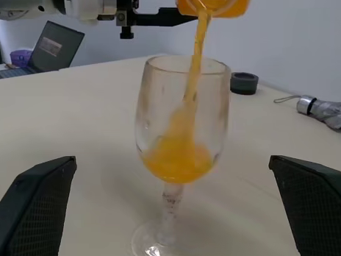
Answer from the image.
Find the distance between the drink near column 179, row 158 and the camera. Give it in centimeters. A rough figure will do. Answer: Approx. 22 centimeters
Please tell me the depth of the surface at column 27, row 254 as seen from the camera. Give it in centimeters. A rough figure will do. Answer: Approx. 6 centimeters
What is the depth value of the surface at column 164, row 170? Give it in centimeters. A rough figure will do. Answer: Approx. 22 centimeters
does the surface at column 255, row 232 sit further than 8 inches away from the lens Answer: Yes
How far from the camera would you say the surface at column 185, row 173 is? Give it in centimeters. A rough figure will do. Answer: Approx. 22 centimeters
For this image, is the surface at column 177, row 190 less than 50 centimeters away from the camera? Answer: Yes
